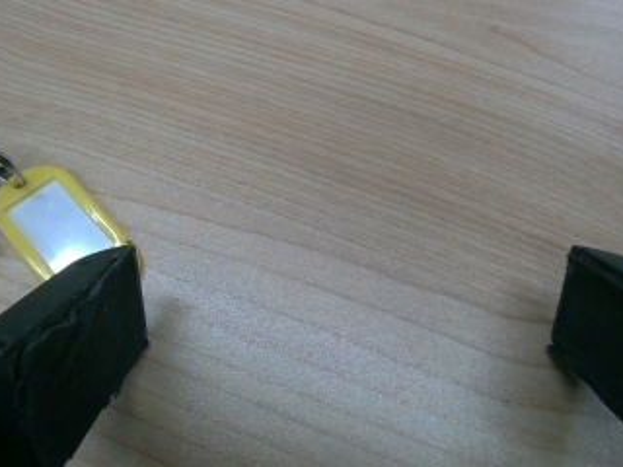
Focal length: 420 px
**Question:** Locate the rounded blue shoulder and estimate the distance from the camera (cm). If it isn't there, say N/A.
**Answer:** N/A

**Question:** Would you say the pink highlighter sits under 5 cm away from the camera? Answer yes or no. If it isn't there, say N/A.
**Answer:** N/A

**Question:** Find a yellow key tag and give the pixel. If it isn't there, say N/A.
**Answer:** <55, 224>

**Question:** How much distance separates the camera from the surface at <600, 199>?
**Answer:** 11.4 cm

